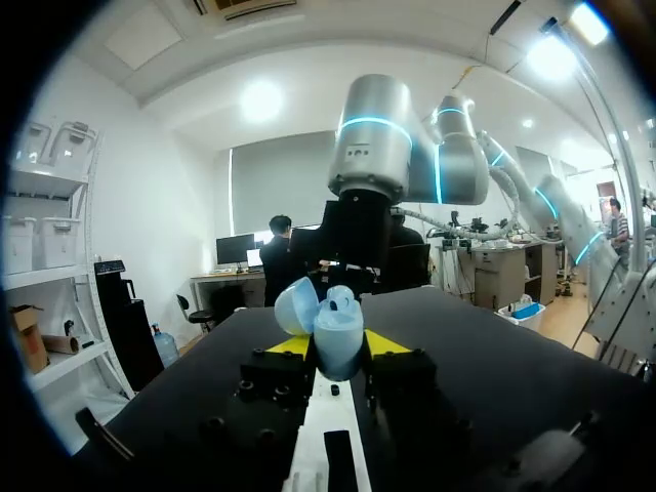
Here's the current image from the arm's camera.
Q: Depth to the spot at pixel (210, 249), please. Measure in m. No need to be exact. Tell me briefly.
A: Approximately 2.5 m.
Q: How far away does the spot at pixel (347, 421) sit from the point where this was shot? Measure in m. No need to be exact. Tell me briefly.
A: Roughly 0.2 m from the viewpoint.
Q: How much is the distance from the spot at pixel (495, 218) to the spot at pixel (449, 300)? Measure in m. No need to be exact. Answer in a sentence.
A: The distance is about 3.1 m.
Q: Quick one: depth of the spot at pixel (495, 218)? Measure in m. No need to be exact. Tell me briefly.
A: 2.7 m.
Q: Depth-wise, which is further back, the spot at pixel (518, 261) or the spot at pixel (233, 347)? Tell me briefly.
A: The spot at pixel (518, 261), by depth.
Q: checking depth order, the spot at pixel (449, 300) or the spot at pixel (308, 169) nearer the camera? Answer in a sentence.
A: The spot at pixel (449, 300) is in front.
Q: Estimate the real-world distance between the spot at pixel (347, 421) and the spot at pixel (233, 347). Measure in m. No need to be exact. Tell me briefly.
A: approx 0.3 m
